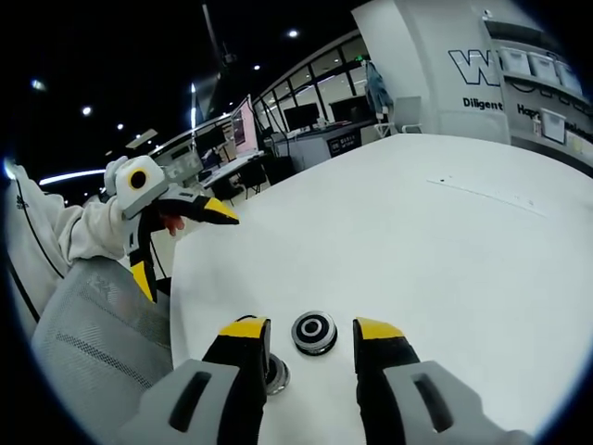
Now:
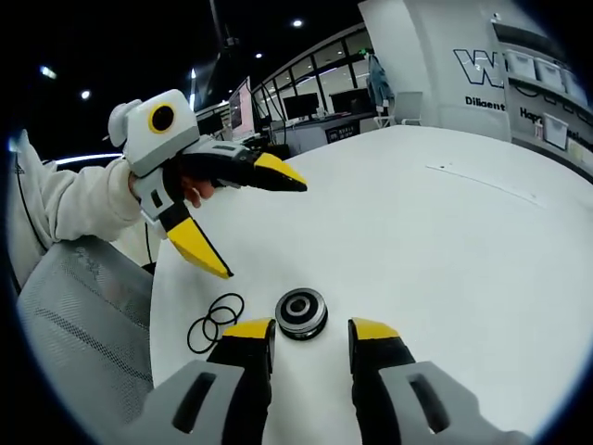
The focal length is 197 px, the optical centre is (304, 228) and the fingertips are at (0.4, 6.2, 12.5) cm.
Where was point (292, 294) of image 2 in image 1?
[305, 316]
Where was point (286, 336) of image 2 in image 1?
[300, 351]
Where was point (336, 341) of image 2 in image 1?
[344, 355]
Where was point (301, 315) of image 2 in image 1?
[314, 335]
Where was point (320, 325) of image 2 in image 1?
[330, 343]
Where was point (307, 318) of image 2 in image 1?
[319, 338]
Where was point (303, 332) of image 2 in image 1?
[316, 349]
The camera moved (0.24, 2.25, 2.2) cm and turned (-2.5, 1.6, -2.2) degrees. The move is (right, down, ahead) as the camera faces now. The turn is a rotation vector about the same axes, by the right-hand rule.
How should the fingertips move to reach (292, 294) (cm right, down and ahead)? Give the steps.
Match in image 1: (305, 316)
Lens distortion: too large to triangulate
Depth ≈ 16.0 cm
Right of the camera ≈ -1.0 cm
Down from the camera ≈ 5.6 cm
Offset = (right, down, depth) - fingertips = (-1.0, 5.6, 16.0) - (0.4, 6.2, 12.5) = (-1.4, -0.6, 3.5) cm
If I closed now, would that point be between the fingertips? no
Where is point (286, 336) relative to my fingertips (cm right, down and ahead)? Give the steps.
Match in image 1: (300, 351)
Lens distortion: too large to triangulate
Depth ≈ 14.4 cm
Right of the camera ≈ -1.5 cm
Down from the camera ≈ 8.8 cm
Offset = (right, down, depth) - fingertips = (-1.5, 8.8, 14.4) - (0.4, 6.2, 12.5) = (-1.9, 2.6, 1.9) cm
If I closed now, would that point be between the fingertips? no
